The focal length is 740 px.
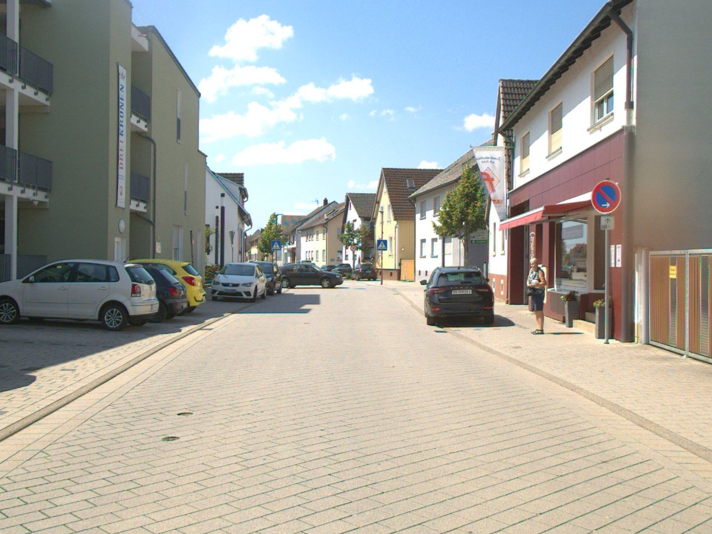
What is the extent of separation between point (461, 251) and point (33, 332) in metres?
36.8

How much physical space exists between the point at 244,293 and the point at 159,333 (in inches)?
491

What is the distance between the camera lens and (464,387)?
9.29m

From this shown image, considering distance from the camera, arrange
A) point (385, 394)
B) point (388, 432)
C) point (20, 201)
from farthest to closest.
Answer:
point (20, 201) > point (385, 394) > point (388, 432)

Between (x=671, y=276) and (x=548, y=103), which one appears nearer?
(x=671, y=276)

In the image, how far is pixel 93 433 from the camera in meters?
6.51

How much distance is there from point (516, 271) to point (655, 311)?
46.8 ft

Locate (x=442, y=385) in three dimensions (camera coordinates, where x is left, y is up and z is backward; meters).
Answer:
(-1.08, -1.40, -9.28)

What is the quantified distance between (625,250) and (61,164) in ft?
59.9

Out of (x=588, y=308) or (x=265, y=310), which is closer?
(x=588, y=308)

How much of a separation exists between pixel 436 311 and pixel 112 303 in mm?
7920

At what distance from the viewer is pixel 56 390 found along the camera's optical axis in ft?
28.2

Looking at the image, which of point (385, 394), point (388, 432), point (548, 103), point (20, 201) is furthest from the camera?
point (20, 201)

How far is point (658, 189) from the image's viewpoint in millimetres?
14740

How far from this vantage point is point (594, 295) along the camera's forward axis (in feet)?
58.7

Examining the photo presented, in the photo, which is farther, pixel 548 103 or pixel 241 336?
pixel 548 103

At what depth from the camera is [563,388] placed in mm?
9535

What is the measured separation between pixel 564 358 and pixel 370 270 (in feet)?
176

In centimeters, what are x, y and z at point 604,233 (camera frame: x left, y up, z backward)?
(-588, 75, -1783)

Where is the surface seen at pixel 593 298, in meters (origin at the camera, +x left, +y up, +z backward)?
(-5.64, -0.70, -17.91)

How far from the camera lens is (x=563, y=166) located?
1980 centimetres

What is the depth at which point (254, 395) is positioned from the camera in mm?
8285

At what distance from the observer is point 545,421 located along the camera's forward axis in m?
7.41
